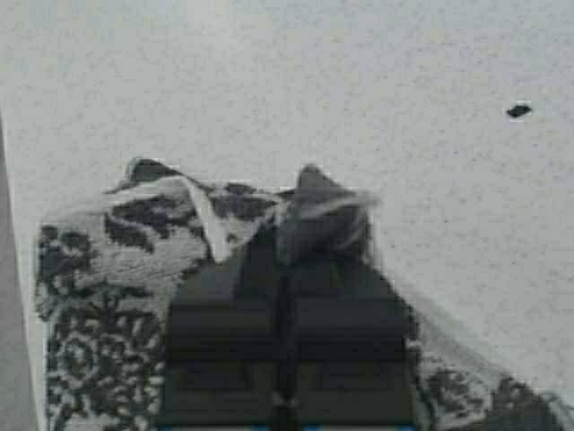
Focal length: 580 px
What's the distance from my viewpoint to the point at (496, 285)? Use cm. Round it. 20 centimetres.
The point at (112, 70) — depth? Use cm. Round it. 36 centimetres.
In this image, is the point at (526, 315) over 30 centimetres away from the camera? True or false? False.
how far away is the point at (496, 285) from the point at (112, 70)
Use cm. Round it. 27 centimetres.
